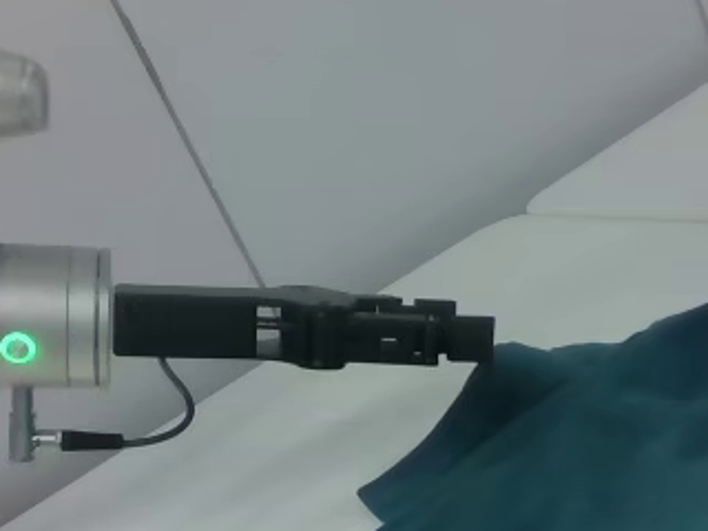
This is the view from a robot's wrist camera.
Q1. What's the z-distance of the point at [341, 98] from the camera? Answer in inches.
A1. I'd say 37.7 in.

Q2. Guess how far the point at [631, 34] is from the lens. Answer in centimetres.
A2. It's 103.9 cm away.

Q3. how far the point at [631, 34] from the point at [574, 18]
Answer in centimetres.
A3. Best guess: 5.2 cm.

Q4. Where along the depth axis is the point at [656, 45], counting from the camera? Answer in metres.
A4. Maybe 1.049 m.

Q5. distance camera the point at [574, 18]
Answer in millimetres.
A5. Close to 1018 mm.

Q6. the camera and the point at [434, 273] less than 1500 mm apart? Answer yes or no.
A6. yes

